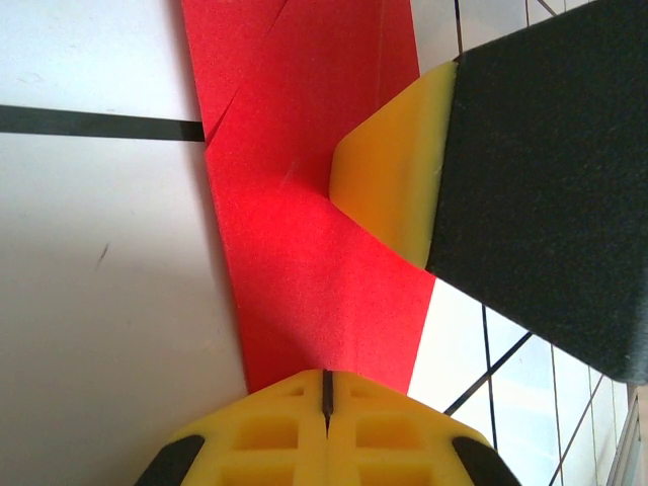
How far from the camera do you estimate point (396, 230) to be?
7.5 cm

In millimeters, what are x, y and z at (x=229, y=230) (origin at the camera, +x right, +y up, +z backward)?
(-20, 3, -85)

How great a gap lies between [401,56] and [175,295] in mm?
108

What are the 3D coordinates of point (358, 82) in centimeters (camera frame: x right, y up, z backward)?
(1.1, 4.8, -11.7)

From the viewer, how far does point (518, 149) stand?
0.058 meters

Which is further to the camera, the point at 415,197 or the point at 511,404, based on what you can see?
the point at 511,404

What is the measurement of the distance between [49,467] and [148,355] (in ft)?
0.068

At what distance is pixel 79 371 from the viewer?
2.51 inches

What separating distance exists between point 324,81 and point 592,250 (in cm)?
7.9

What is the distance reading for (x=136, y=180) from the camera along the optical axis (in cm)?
7.1

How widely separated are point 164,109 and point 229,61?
20 mm

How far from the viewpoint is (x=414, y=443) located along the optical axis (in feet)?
0.225

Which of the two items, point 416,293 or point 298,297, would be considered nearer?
point 298,297

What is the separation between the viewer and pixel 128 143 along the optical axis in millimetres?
70

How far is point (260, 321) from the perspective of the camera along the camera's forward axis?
90 millimetres

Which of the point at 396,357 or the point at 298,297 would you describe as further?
the point at 396,357

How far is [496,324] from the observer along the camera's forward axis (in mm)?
188

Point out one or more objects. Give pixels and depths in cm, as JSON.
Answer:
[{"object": "paper", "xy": [304, 151], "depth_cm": 10.1}]
